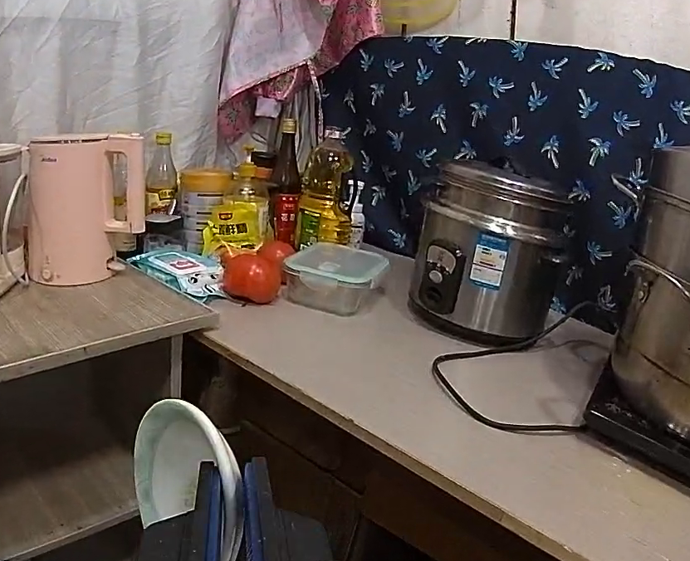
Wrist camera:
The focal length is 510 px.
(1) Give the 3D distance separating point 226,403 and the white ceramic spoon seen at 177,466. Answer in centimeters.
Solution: 74.4
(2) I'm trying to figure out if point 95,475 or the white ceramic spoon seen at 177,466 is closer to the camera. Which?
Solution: white ceramic spoon seen at 177,466
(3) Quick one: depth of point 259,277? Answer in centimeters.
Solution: 79.8
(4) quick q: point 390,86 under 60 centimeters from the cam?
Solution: No
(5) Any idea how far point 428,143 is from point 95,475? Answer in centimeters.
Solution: 95.8
